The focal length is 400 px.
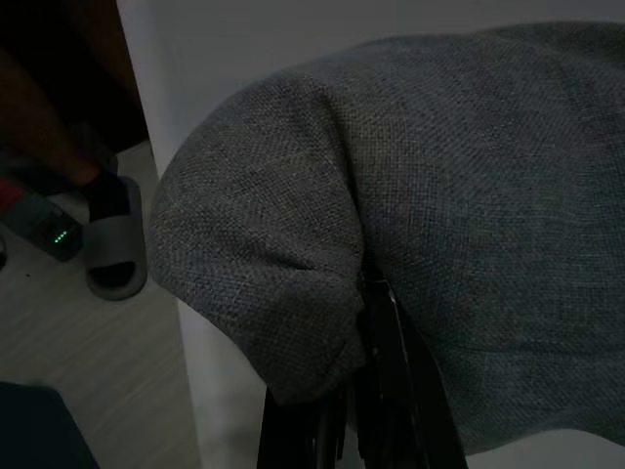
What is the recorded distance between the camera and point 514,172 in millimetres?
90

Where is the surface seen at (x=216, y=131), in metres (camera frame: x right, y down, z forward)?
(-0.021, -0.023, 0.086)

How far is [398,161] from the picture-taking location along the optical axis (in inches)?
3.34

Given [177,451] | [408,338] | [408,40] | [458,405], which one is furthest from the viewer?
[177,451]

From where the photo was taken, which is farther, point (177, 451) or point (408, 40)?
point (177, 451)

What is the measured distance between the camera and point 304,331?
6.3 cm

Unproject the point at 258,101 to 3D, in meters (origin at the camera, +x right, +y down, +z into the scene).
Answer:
(-0.013, -0.030, 0.088)

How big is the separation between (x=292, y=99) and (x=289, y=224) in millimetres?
30

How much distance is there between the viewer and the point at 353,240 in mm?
83

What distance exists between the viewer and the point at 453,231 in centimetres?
8.4

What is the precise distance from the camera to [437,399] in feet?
0.212

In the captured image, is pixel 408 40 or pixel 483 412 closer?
pixel 483 412

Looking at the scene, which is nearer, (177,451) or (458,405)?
(458,405)

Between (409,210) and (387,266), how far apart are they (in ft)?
0.045

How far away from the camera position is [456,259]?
3.33 inches

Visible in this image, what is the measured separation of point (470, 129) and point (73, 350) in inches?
32.84

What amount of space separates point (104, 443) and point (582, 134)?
79.5 centimetres

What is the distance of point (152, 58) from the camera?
217 mm

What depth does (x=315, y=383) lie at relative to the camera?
6.4cm

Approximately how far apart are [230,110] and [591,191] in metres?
0.087

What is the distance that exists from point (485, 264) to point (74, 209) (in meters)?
0.861

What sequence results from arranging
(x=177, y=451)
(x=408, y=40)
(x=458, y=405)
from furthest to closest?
1. (x=177, y=451)
2. (x=408, y=40)
3. (x=458, y=405)

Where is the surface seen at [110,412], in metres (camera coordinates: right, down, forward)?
(-0.351, 0.302, 0.683)
